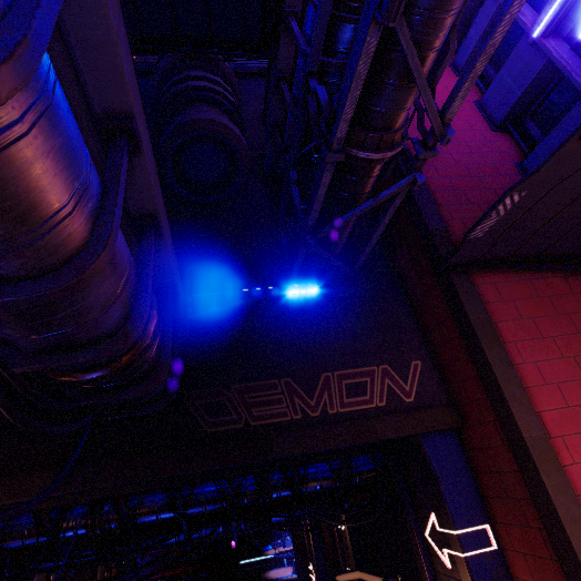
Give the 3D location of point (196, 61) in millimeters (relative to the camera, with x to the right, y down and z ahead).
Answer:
(-3444, -8320, 12720)

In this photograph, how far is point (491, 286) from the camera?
354 inches

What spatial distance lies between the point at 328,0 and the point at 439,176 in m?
5.88

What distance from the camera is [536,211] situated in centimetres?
728

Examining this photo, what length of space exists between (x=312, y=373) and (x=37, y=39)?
8.41 m

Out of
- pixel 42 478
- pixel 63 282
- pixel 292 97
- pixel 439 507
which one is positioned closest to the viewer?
pixel 63 282

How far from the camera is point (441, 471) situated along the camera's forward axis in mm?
8769

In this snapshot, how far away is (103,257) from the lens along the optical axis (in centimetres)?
288

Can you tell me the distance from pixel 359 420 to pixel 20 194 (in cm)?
818

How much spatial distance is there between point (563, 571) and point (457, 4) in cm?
935

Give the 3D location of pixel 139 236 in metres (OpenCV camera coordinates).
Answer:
(-2.20, -0.78, 4.99)

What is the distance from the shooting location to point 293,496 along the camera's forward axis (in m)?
10.8

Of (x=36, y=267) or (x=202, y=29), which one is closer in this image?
(x=36, y=267)

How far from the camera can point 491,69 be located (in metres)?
12.8

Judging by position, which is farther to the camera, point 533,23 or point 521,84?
point 521,84

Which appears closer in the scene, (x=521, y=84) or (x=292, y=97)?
(x=292, y=97)

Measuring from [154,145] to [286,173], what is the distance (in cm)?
645

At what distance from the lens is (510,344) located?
27.2ft

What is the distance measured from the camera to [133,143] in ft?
12.0

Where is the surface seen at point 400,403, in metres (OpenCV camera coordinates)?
(2.74, 2.84, 9.13)

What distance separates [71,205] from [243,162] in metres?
8.27

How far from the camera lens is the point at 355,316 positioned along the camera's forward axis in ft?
33.9

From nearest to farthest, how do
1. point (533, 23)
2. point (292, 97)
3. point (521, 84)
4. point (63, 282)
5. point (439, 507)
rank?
point (63, 282)
point (439, 507)
point (292, 97)
point (533, 23)
point (521, 84)
